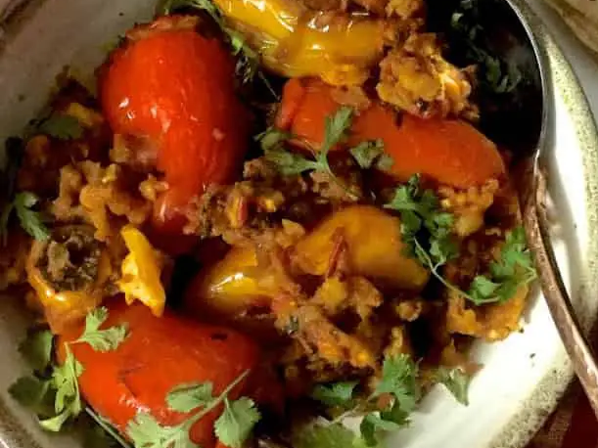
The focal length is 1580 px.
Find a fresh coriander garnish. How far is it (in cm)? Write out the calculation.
Location: (444, 246)
Endpoints: (390, 202), (519, 287)
Size in the image = sqrt((519 - 390)**2 + (287 - 202)**2) = 154 px
True size ~ 4.8 cm
Depth = focal length * true size / size in the image = 1580 * 4.8 / 154 = 49.2 cm
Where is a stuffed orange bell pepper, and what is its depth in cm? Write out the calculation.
Location: (396, 136)
Endpoints: (283, 101), (504, 169)
Size in the image = sqrt((504 - 283)**2 + (169 - 101)**2) = 231 px
True size ~ 7.4 cm
Depth = focal length * true size / size in the image = 1580 * 7.4 / 231 = 50.6 cm
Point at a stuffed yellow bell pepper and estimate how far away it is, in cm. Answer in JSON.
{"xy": [306, 16], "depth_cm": 50.7}
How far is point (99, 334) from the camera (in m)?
0.481
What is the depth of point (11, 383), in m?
0.488
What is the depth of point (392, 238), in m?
0.491
